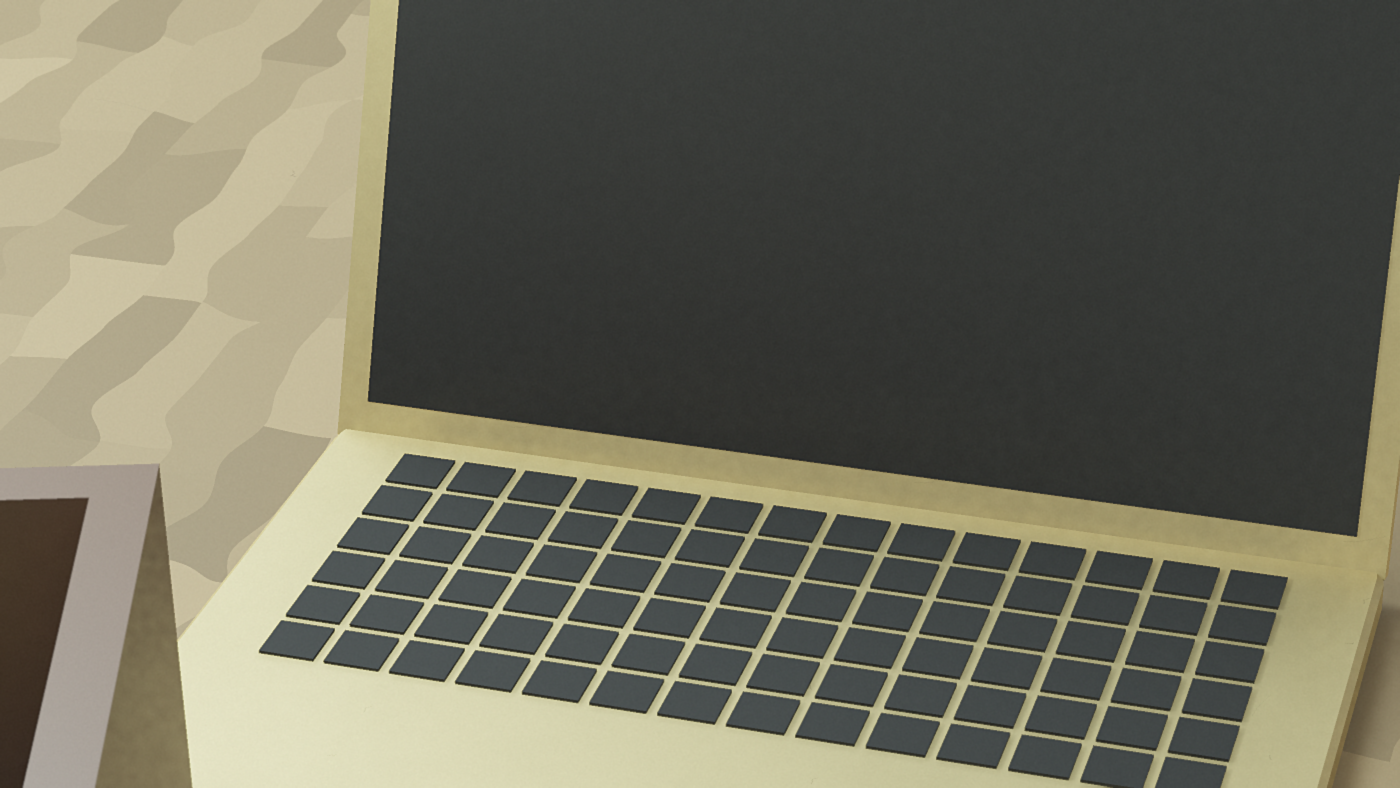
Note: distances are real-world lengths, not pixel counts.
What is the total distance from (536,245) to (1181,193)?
19.1 centimetres

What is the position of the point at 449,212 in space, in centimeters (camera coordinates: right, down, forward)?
(-7.4, -5.4, 112.1)

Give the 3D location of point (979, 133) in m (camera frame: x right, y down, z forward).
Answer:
(0.079, -0.074, 1.073)

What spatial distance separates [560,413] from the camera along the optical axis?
1119 mm

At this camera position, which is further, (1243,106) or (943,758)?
(1243,106)

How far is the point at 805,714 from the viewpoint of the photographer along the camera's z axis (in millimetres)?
999

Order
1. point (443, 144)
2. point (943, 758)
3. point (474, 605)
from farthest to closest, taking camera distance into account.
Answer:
point (443, 144), point (474, 605), point (943, 758)

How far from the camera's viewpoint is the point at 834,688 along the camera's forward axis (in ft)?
3.31

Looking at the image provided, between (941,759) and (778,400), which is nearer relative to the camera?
(941,759)

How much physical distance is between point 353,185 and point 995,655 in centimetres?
38.1

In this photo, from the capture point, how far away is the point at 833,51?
1.08 meters

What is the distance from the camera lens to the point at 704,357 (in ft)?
3.62

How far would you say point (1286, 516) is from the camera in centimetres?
106.1

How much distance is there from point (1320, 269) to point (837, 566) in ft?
0.52

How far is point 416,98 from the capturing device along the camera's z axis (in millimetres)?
1120

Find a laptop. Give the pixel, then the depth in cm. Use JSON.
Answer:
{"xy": [840, 404], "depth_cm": 109.4}

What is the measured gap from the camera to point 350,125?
1356 millimetres

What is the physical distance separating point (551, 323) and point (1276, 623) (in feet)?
0.76
